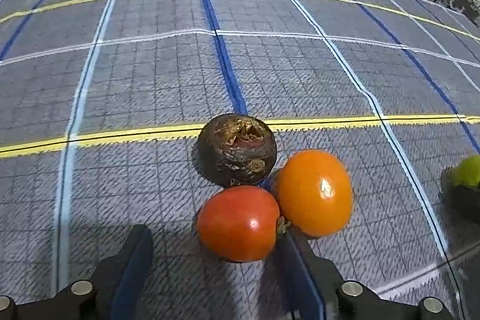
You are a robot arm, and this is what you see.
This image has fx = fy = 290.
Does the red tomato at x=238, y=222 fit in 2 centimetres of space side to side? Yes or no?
no

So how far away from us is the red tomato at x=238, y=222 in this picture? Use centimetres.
10.6 centimetres

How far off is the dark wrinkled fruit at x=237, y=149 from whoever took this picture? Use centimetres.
13.1 centimetres

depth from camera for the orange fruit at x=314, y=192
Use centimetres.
11.3 centimetres

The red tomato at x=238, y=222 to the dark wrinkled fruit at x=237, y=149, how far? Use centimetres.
3.7 centimetres

